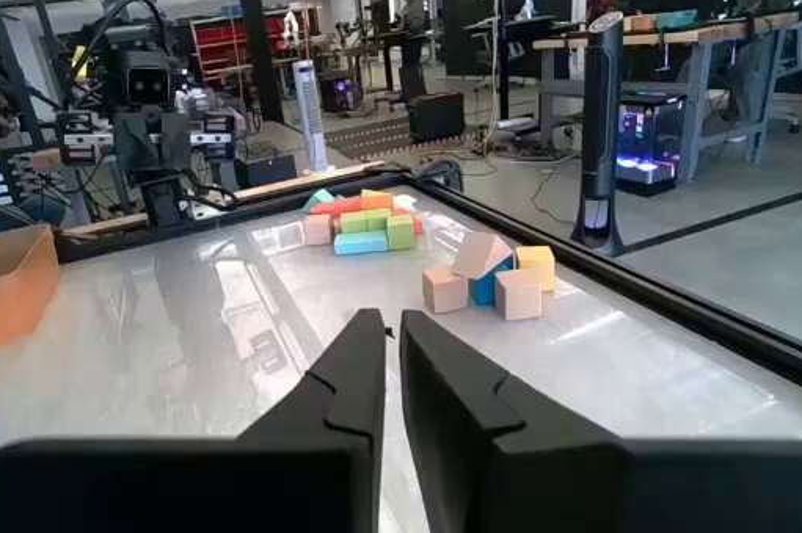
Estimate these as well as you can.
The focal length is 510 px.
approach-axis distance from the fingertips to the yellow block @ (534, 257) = 0.32 m
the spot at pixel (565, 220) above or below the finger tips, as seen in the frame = above
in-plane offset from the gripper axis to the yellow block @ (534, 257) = 0.16 m to the right and 0.11 m down
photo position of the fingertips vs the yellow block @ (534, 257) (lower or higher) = lower
